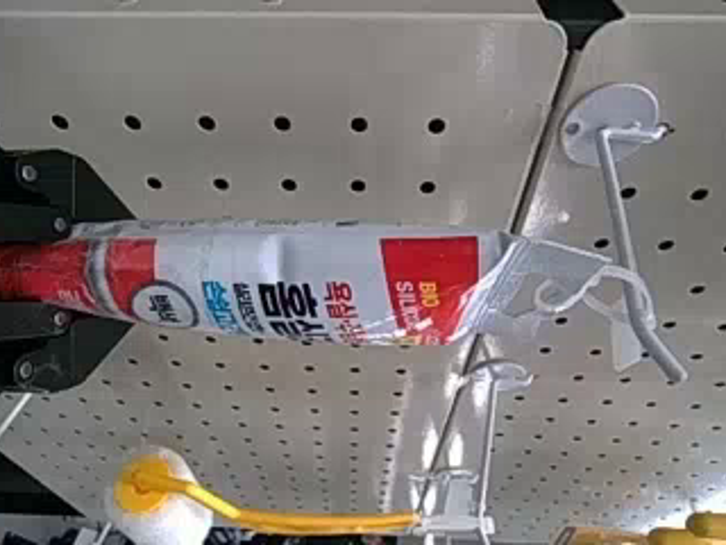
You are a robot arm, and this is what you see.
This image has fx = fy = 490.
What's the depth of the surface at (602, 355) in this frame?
about 11.6 inches
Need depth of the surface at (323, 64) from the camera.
about 6.6 inches
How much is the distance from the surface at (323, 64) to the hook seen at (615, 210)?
about 4.2 inches
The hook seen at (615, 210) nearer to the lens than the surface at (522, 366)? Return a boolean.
true
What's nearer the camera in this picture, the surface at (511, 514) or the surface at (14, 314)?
the surface at (14, 314)
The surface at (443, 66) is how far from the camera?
about 6.6 inches
